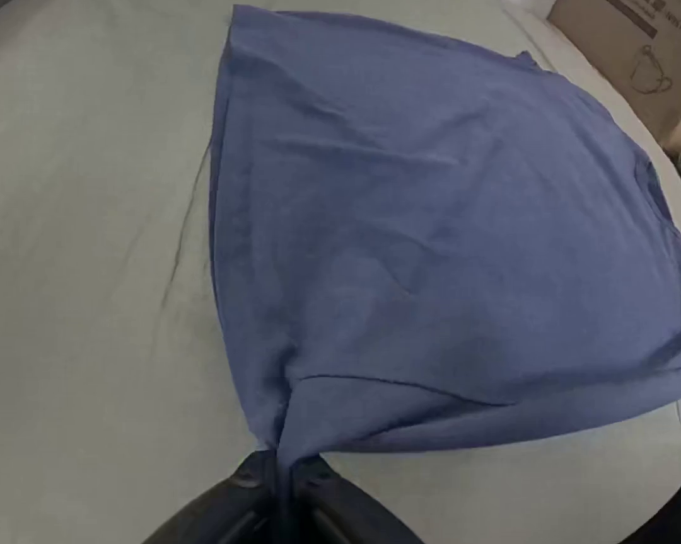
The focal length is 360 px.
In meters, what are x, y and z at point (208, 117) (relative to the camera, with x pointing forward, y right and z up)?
(0.261, -0.102, 0.128)

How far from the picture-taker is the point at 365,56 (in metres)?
0.364

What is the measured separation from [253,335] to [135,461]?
9.1 centimetres

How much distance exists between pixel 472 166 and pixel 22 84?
0.470m

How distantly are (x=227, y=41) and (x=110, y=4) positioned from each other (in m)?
0.263

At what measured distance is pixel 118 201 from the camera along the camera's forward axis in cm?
20.5

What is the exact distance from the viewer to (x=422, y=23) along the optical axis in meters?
0.471

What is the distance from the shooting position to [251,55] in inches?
12.63

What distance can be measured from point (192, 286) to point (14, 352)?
0.119 meters

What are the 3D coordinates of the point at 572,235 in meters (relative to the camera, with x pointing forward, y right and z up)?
(0.297, 0.219, 0.037)

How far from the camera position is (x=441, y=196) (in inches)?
10.26

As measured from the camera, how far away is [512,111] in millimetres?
371

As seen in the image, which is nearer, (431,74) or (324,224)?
(324,224)

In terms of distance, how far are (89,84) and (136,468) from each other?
343mm

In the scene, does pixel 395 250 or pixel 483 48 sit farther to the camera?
pixel 483 48

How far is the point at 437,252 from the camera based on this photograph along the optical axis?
237 mm

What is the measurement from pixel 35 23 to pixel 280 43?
41.9 centimetres

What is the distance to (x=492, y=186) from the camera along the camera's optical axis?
11.53 inches

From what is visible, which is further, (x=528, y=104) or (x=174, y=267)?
(x=528, y=104)

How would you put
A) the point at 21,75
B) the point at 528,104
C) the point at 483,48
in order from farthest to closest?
the point at 483,48 → the point at 528,104 → the point at 21,75

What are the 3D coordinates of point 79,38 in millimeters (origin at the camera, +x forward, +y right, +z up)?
(306, -308, 308)

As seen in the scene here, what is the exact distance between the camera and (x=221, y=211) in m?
0.216

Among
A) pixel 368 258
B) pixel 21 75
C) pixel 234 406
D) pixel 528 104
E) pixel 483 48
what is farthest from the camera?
pixel 483 48
